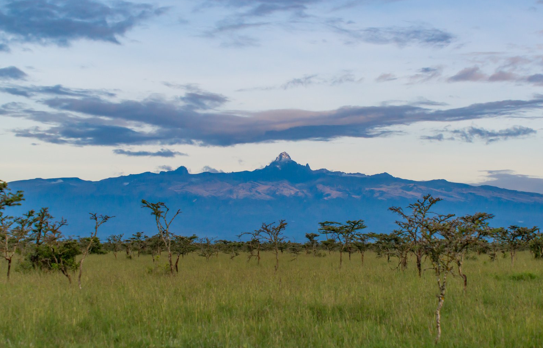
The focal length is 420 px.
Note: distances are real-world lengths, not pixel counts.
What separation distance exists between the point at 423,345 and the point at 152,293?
32.0 feet

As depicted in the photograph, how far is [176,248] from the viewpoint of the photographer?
35.4 metres

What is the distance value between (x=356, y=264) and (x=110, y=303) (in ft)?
76.4

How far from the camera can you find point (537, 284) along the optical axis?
665 inches

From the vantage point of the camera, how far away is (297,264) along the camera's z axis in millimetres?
32204

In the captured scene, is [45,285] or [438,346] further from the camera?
[45,285]

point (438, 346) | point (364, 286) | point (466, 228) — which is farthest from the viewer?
point (364, 286)

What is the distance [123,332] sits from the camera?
9.97m

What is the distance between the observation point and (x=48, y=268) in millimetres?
23616

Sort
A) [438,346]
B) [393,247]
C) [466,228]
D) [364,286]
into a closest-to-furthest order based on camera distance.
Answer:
[438,346] → [466,228] → [364,286] → [393,247]

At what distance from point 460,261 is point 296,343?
730cm

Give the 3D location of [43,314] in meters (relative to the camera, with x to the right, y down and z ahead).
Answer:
(-5.75, 3.56, 11.10)

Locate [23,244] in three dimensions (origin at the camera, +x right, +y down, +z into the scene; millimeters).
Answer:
(-13506, 3839, 23900)

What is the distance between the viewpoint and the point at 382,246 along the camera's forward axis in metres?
39.9

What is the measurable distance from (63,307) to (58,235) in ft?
25.5

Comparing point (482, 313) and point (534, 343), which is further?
point (482, 313)

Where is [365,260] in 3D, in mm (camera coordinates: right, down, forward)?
(8987, 8234, 40130)

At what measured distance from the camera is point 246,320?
11021 millimetres

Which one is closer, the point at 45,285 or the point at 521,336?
the point at 521,336

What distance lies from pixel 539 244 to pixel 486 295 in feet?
88.7

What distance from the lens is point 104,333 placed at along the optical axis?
32.9 ft

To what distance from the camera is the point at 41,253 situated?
2404 centimetres

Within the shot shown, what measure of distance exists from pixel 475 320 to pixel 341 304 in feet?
11.8
